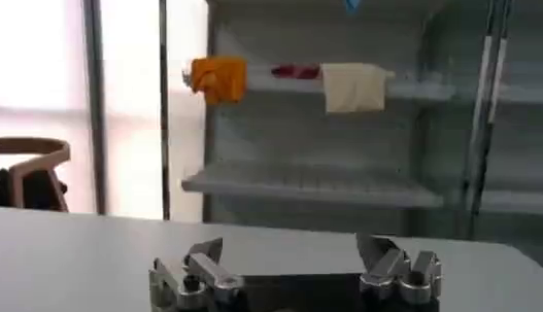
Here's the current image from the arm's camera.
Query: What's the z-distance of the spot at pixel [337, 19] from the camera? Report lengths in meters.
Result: 1.455 meters
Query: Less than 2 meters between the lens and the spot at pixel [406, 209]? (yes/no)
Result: yes
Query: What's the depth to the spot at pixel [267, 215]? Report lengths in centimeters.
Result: 155.5 centimeters
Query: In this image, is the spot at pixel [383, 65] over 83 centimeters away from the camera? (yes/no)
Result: yes
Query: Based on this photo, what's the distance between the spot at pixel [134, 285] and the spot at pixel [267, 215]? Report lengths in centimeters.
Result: 114.1 centimeters
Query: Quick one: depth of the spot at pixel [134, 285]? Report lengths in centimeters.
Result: 42.9 centimeters
